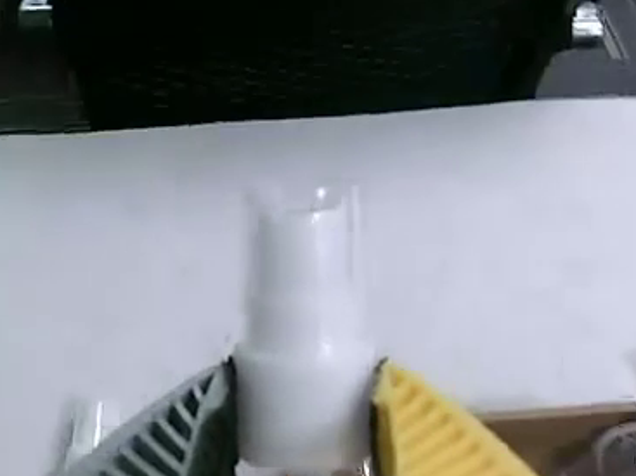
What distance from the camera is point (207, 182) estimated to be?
1.369 ft

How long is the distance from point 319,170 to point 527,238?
115mm

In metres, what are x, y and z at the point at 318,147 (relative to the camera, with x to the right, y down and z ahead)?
(0.000, -0.050, 0.432)

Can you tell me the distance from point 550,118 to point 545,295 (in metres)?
0.107

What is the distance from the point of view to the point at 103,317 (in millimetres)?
379

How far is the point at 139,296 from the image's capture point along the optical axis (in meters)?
0.386

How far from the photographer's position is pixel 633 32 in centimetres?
140.3

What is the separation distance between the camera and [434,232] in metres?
0.414

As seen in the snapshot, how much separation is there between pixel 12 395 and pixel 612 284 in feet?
0.978

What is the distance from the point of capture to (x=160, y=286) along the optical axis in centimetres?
38.9

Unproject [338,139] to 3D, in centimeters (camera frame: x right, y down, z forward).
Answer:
(1.1, -5.5, 43.5)

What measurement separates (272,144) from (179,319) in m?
0.111

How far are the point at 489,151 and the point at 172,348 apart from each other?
0.201 m

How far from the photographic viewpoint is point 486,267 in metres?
0.407

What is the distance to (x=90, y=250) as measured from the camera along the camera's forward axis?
394mm

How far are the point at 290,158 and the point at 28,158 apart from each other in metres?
0.139

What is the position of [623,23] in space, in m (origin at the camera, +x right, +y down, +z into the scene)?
(0.539, -0.380, 1.409)

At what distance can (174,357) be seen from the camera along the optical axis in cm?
37.3
